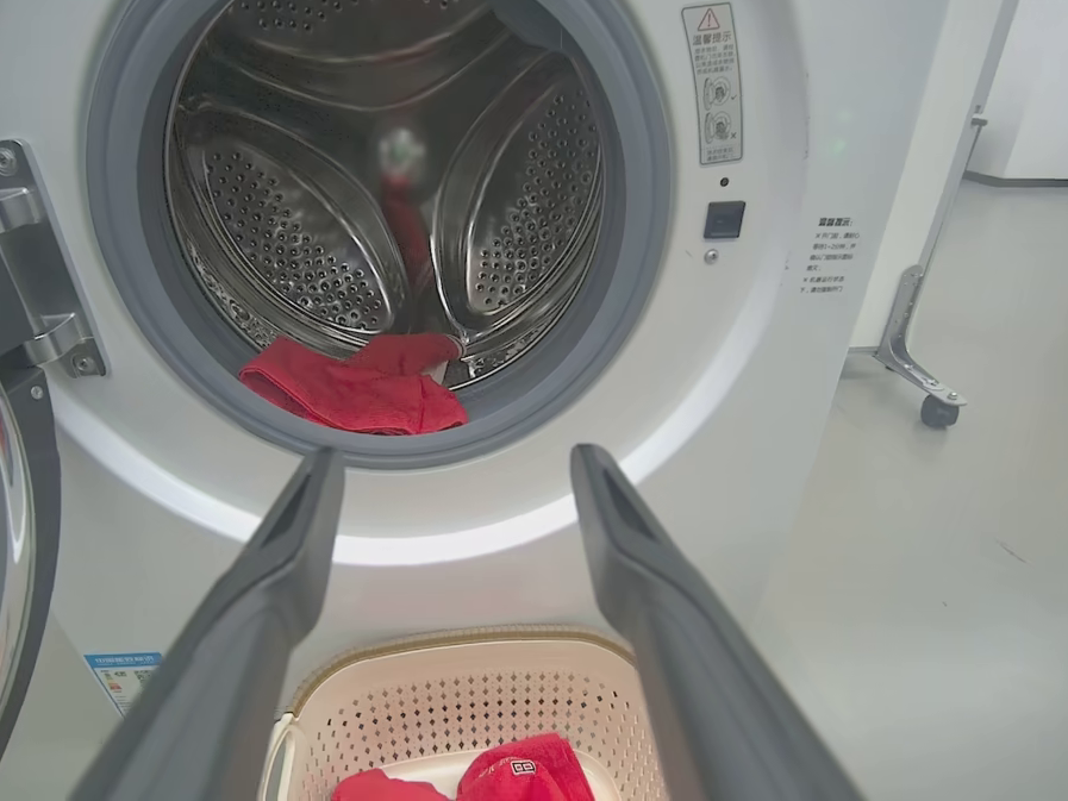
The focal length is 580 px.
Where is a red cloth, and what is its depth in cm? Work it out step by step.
Location: (368, 392)
Endpoints: (245, 384), (441, 384)
Span in the image = 441 − 245 = 196 px
Actual span ≈ 12.8 cm
Depth = focal length × actual span / span in the image = 580 × 12.8 / 196 = 37.9 cm
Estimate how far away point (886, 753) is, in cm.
54.8
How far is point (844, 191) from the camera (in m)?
0.307
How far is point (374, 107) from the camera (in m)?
0.554
